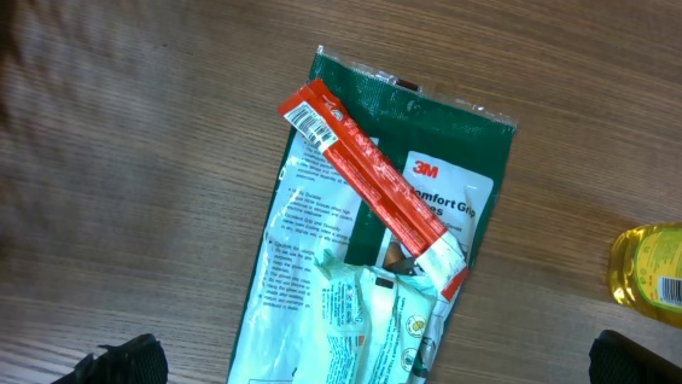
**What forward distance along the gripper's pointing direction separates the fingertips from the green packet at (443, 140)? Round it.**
18 cm

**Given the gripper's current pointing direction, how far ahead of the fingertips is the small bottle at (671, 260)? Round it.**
12 cm

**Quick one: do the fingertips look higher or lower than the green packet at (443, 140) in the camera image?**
lower

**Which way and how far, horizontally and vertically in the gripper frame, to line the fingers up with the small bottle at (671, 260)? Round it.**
right: 17 cm; down: 5 cm

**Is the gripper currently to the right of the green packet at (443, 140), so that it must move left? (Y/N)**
N

